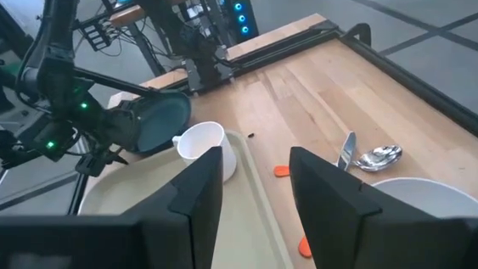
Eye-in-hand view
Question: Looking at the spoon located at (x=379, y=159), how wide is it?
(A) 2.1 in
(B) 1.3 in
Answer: (B)

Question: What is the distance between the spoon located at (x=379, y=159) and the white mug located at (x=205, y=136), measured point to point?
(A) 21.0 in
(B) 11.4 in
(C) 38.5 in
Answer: (B)

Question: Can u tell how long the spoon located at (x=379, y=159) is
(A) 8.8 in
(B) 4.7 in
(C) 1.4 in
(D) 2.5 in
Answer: (D)

